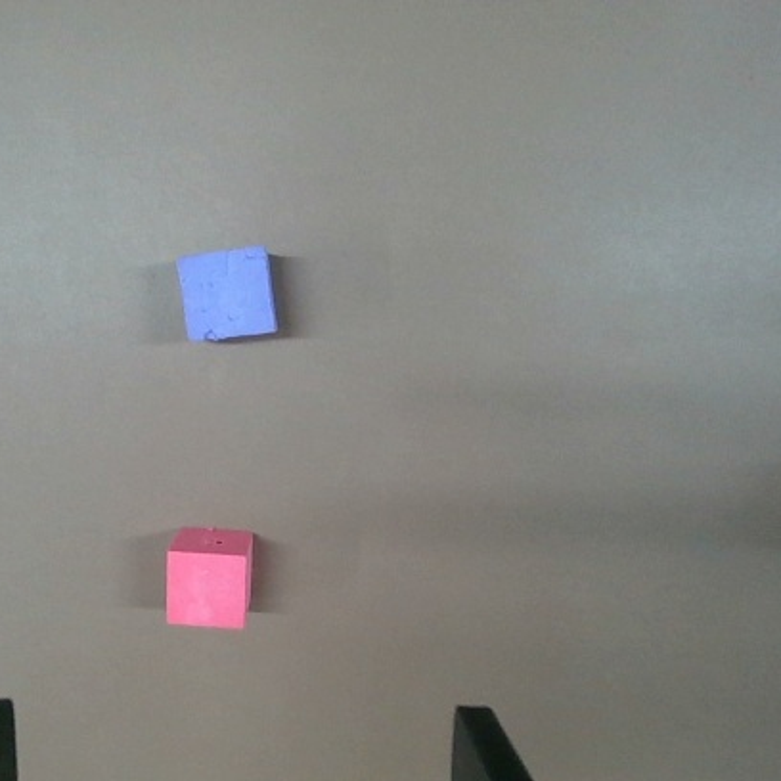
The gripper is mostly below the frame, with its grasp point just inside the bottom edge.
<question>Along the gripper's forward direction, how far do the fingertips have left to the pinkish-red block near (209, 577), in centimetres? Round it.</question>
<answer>39 cm</answer>
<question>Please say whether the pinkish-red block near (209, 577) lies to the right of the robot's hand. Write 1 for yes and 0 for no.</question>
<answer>0</answer>
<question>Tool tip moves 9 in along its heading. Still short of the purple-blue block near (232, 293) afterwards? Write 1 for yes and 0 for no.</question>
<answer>1</answer>
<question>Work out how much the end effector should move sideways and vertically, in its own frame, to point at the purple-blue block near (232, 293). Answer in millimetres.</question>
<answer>Left by 24 mm, up by 151 mm</answer>
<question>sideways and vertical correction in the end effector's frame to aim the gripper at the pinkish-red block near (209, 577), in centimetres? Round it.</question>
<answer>Left by 4 cm, down by 5 cm</answer>
